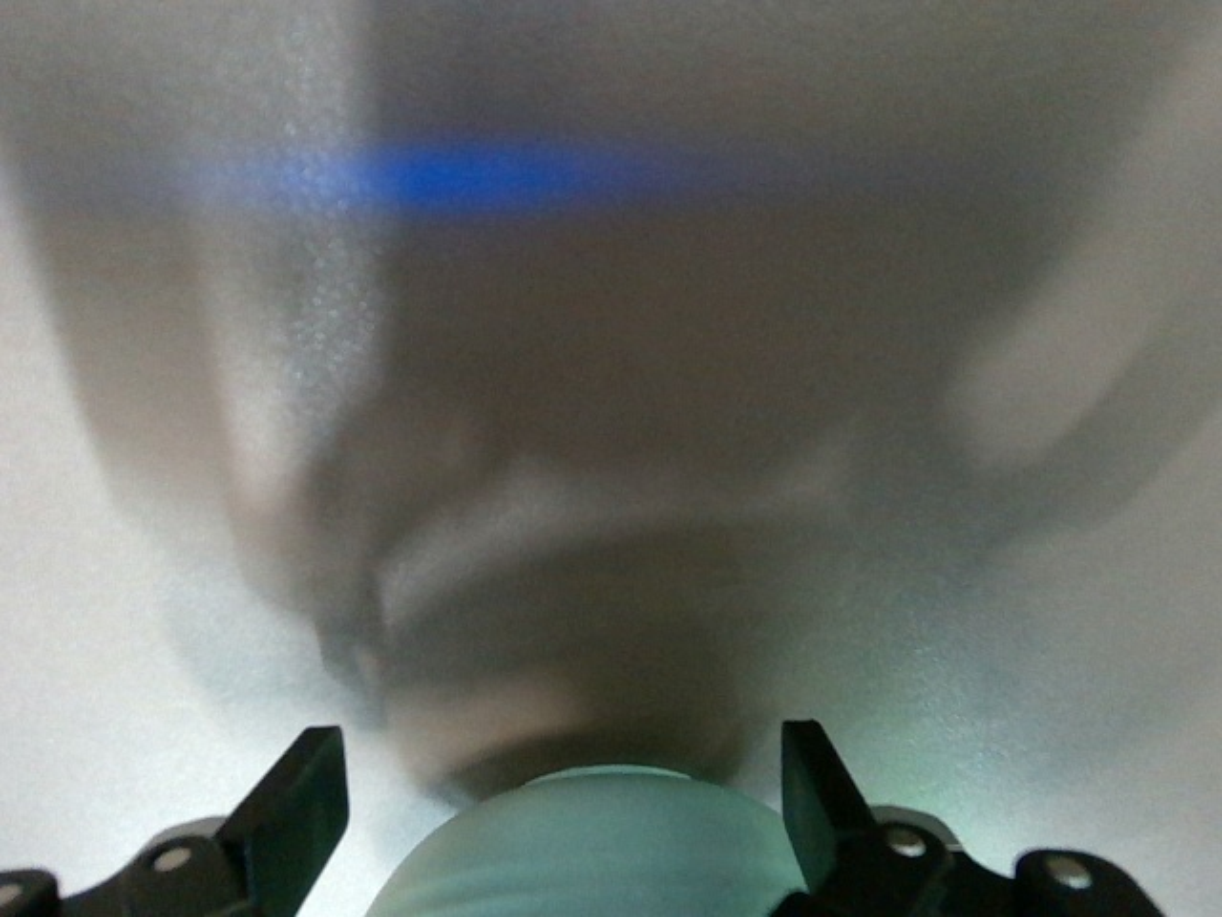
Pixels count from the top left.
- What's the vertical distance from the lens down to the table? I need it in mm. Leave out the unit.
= 81
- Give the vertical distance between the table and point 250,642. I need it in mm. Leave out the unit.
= 0
